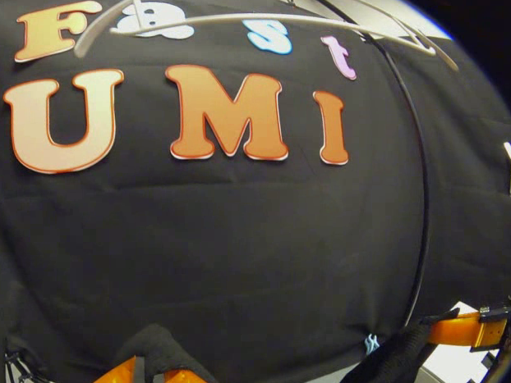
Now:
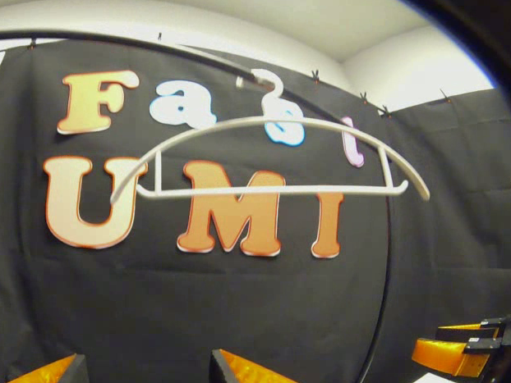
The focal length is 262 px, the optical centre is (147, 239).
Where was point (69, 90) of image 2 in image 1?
[25, 26]
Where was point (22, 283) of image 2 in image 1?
[1, 233]
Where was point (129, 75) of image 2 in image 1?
[90, 4]
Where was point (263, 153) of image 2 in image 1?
[251, 59]
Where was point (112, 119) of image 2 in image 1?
[75, 40]
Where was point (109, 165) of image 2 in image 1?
[78, 80]
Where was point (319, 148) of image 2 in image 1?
[310, 58]
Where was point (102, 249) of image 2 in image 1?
[84, 170]
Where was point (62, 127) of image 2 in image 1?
[20, 57]
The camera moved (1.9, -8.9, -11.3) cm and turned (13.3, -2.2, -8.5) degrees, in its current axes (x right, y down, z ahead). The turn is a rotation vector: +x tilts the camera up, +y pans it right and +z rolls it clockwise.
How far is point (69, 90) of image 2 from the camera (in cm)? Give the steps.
In image 1: (25, 26)
Lens distortion: too large to triangulate
Depth by eye ≈ 79.0 cm
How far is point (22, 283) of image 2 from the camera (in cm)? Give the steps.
In image 1: (1, 233)
Lens distortion: too large to triangulate
Depth by eye ≈ 78.8 cm
